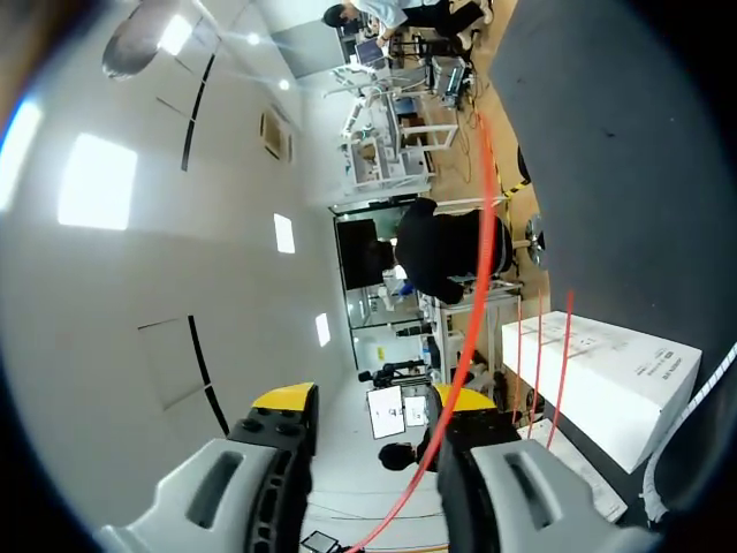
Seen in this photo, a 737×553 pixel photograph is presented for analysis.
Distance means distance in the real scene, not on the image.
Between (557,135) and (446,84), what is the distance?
222.3 cm

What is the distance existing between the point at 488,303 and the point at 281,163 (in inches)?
148.06

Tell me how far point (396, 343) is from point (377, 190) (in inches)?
142.46

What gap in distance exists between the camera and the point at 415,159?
13.490 feet

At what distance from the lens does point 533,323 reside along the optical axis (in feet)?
0.93

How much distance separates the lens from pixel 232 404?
1.79m

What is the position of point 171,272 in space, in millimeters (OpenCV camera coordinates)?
(-1547, -70, 1369)

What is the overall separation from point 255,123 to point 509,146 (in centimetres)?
324.2

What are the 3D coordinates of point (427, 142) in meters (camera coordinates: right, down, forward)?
(0.960, -2.497, 3.773)

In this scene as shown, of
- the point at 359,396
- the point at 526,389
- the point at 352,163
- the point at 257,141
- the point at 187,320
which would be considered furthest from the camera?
the point at 359,396

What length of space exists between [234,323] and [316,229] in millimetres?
3261

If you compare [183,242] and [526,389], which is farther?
[526,389]

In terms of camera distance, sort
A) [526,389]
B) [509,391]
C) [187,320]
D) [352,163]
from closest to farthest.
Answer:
[187,320] → [526,389] → [509,391] → [352,163]

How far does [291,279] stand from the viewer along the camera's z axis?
12.257 feet

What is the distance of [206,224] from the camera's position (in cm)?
183.9

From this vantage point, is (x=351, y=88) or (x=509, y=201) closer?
(x=509, y=201)

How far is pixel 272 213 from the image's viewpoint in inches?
127.16

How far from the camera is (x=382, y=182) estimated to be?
170.52 inches

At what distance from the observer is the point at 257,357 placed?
244.6cm

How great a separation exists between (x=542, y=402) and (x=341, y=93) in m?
6.04

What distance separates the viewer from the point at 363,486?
2.15 metres

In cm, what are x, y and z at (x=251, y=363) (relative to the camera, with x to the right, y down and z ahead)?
(-133.6, 89.1, 230.3)
